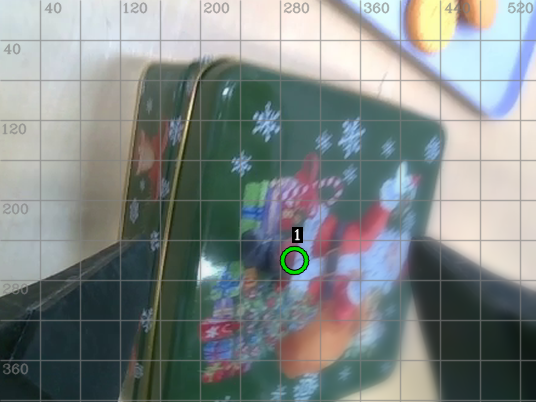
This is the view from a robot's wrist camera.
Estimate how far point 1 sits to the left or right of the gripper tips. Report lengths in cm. 0.5 centimetres right.
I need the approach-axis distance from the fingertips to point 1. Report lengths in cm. Around 3.3 centimetres.
